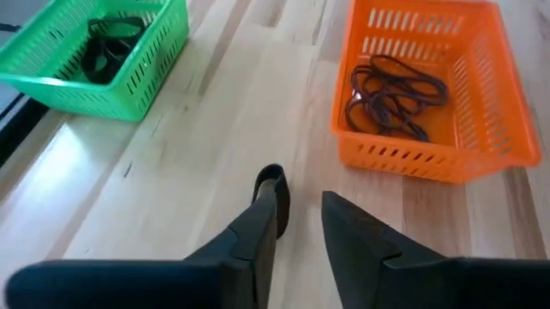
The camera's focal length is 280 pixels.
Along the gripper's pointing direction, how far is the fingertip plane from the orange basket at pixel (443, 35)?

Depth-wise, along the approach, the orange basket at pixel (443, 35) lies in front of the fingers by 0.165 m.

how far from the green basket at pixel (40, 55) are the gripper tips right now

Distance from the claw tips to the green basket at pixel (40, 55) is estimated at 0.276 m.

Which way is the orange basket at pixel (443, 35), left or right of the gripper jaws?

For alignment with the orange basket at pixel (443, 35), the direction of travel is right.

